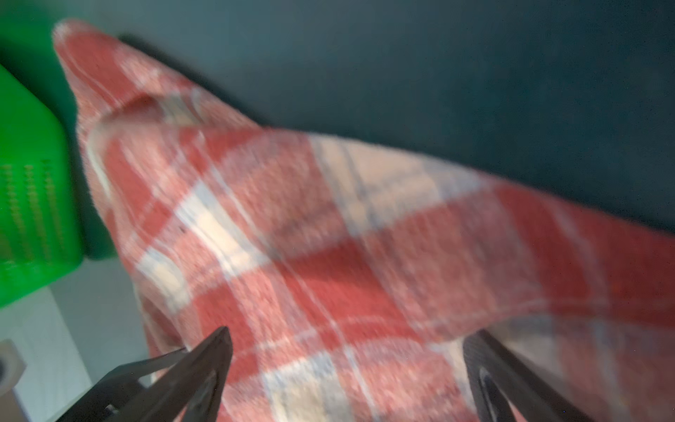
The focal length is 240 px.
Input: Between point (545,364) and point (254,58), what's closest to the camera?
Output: point (545,364)
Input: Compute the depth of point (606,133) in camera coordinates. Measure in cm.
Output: approx. 6.8 cm
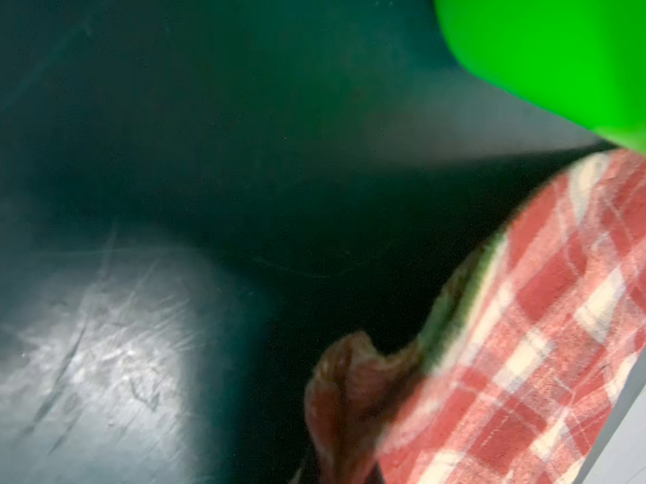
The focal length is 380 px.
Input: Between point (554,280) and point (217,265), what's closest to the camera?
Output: point (217,265)
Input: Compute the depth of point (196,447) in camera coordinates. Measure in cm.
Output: approx. 12.2 cm
